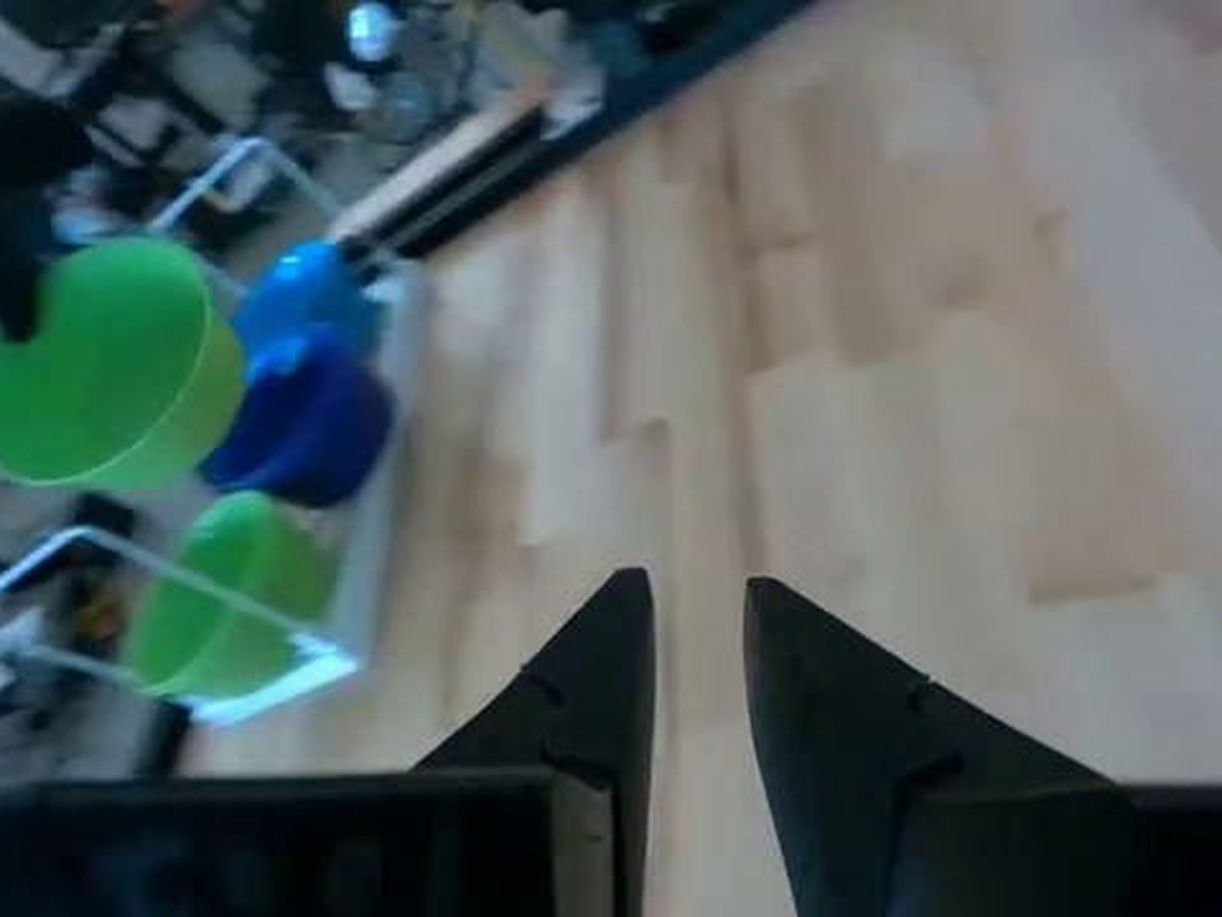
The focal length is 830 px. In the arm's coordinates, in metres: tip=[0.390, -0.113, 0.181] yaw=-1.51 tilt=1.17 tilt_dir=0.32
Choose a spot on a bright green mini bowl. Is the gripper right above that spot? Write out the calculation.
Bright green mini bowl: at (103, 403)
Spot straight below the gripper: (1006, 913)
Offset right in the picture ~ -0.299 m
Offset up in the picture ~ 0.217 m
Picture right, in the arm's axes = (cos(yaw), sin(yaw)) = (cos(-1.51), sin(-1.51)) = (0.061, -0.998)
Picture up, in the arm's axes = (-sin(yaw), cos(yaw)) = (0.998, 0.061)
Move = offset right * picture right + offset up * picture up = -0.299 * (0.061, -0.998) + 0.217 * (0.998, 0.061) = (0.198, 0.312) m
Goal = tip + move = (0.390, -0.113) + (0.198, 0.312) = (0.588, 0.199) m
Distance to move = sqrt(0.198**2 + 0.312**2) = 0.370 m
Lined up (within 0.02 m)? 0.370 >= 0.02, so no
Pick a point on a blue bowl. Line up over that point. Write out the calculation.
Blue bowl: at (306, 436)
Spot straight below the gripper: (1006, 913)
Offset right in the picture ~ -0.293 m
Offset up in the picture ~ 0.274 m
Picture right, in the arm's axes = (cos(yaw), sin(yaw)) = (cos(-1.51), sin(-1.51)) = (0.061, -0.998)
Picture up, in the arm's axes = (-sin(yaw), cos(yaw)) = (0.998, 0.061)
Move = offset right * picture right + offset up * picture up = -0.293 * (0.061, -0.998) + 0.274 * (0.998, 0.061) = (0.256, 0.309) m
Goal = tip + move = (0.390, -0.113) + (0.256, 0.309) = (0.646, 0.196) m
Distance to move = sqrt(0.256**2 + 0.309**2) = 0.401 m
Already lined up (within 0.02 m)? 0.401 >= 0.02, so no
